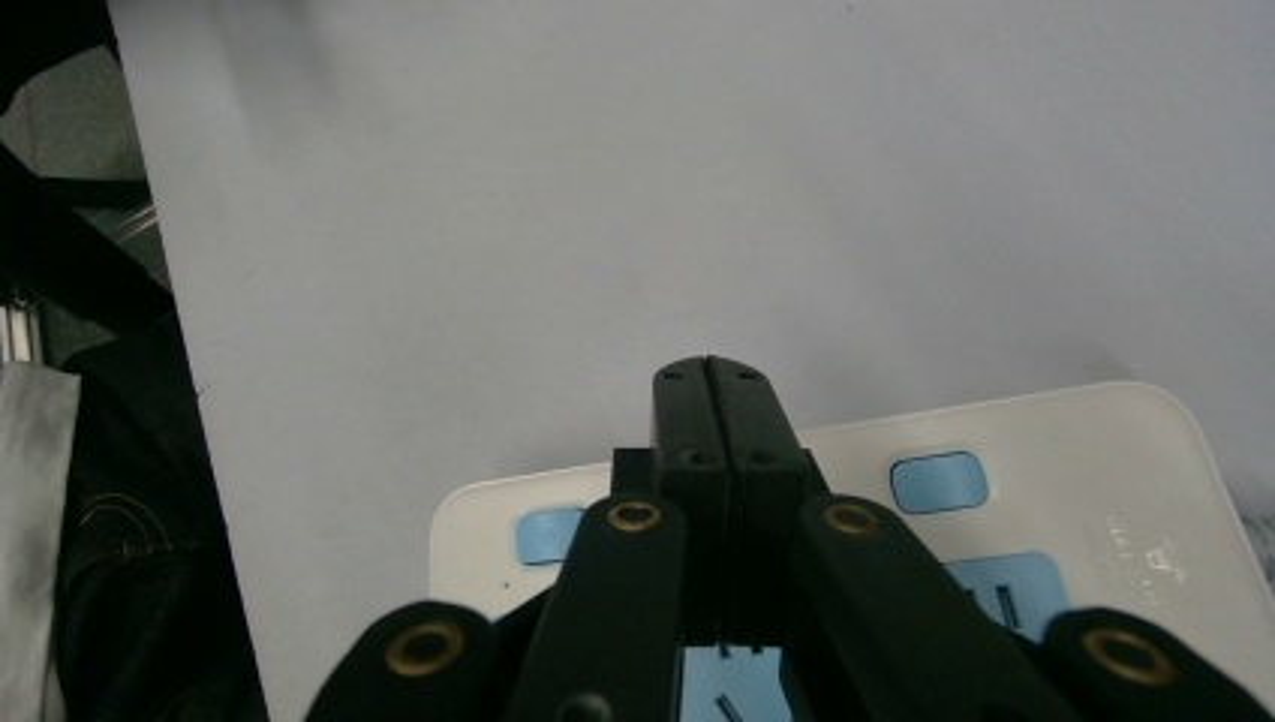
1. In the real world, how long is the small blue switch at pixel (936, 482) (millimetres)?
18
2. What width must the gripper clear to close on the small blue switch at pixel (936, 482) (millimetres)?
11
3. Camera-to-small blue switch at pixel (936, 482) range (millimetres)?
134
